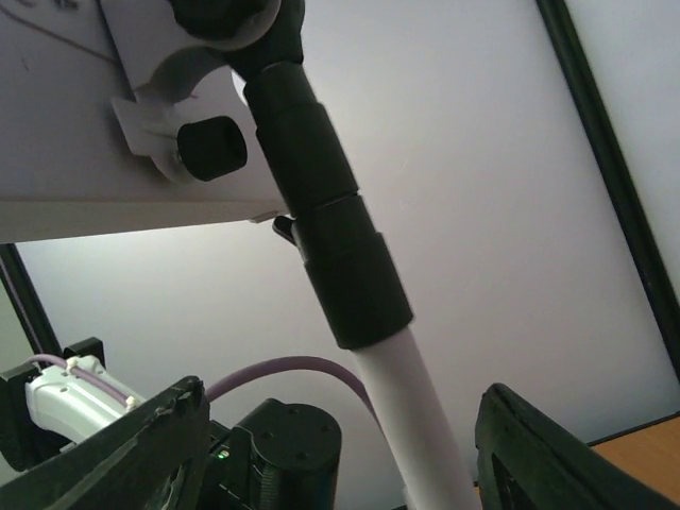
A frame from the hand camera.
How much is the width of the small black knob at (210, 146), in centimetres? 1.9 centimetres
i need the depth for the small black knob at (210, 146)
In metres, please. 0.115 metres
